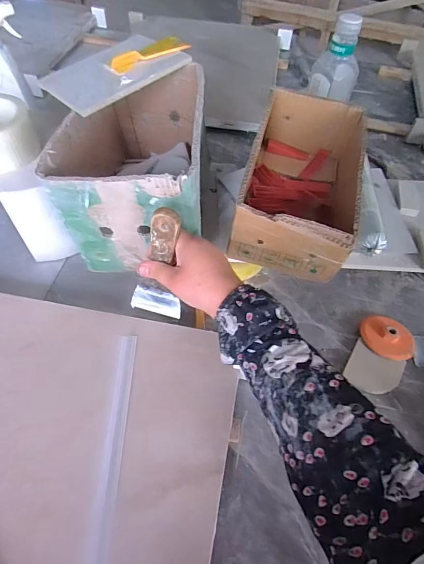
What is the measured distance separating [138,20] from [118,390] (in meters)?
1.109

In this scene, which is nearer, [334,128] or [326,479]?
[326,479]

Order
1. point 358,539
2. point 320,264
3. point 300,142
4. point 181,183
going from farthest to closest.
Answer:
point 300,142 > point 320,264 > point 181,183 > point 358,539

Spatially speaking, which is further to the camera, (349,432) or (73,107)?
(73,107)

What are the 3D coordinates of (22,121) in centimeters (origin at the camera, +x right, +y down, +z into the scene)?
(-25.7, -21.7, 48.6)

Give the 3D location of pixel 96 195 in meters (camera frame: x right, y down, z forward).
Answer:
(-0.130, -0.097, 0.404)

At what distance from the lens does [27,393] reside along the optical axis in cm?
44.2

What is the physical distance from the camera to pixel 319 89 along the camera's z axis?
26.43 inches

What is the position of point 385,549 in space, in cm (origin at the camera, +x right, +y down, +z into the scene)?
(11.4, 17.6, 23.6)

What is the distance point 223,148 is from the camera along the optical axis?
0.794m

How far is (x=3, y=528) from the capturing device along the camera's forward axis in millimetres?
372

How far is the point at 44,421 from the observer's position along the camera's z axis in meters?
0.431

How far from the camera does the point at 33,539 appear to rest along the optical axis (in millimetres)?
374

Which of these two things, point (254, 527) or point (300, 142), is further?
point (300, 142)

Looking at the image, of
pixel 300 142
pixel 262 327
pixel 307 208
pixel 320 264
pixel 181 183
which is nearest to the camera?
pixel 262 327

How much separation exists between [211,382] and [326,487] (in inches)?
7.39

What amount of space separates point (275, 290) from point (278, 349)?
9.71 inches

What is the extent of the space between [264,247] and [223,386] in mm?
183

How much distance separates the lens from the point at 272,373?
0.329m

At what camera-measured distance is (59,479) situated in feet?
1.338

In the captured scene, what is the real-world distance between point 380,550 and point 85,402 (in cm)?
34.3

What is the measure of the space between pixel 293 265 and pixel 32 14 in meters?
1.091

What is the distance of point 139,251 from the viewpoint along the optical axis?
1.555 ft
